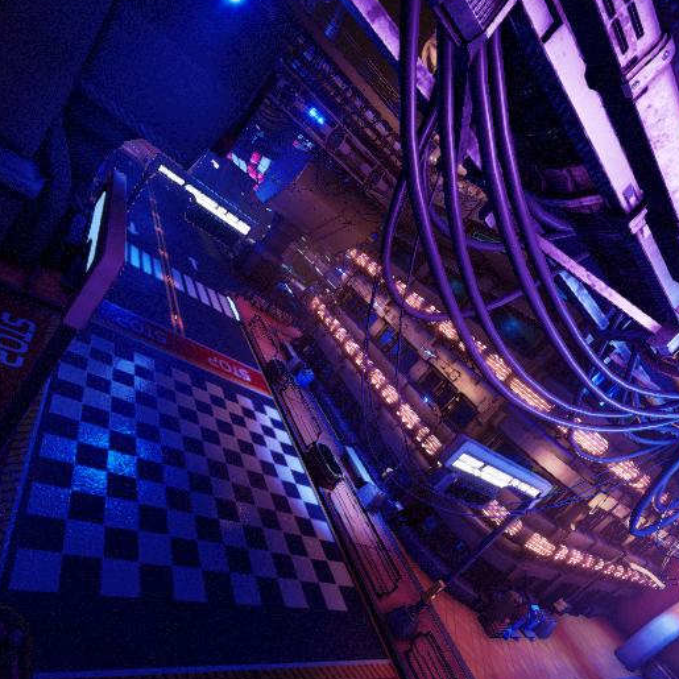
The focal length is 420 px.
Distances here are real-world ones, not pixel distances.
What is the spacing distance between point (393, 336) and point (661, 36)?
2464cm

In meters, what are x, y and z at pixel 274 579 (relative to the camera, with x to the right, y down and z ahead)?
(-2.03, 7.43, 12.97)

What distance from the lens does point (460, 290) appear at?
24.6 meters

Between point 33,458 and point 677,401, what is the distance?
1466cm

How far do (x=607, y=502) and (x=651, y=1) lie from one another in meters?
22.4

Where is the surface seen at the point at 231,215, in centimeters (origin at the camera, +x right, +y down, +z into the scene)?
(-506, -574, 1929)

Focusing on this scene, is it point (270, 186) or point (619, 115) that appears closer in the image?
point (619, 115)

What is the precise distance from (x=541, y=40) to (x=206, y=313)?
2733 centimetres

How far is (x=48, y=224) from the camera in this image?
54.5 feet

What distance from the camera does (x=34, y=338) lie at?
1429cm

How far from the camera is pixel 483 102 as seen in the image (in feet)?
10.7

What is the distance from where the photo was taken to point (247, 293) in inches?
1578

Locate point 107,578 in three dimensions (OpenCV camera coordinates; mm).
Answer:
(-5374, 5515, 9426)

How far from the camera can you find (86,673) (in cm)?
774

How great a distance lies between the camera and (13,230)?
53.8 ft

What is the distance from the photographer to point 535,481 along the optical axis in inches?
504

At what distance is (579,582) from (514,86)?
94.4 feet

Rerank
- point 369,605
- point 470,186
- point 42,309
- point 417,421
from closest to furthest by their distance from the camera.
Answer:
point 369,605, point 42,309, point 417,421, point 470,186

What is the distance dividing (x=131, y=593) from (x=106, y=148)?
691 inches

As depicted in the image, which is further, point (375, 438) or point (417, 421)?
point (375, 438)

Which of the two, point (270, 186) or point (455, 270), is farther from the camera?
point (270, 186)

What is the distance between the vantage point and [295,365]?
95.1 ft

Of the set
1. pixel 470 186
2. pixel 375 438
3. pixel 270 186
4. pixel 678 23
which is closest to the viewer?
pixel 678 23
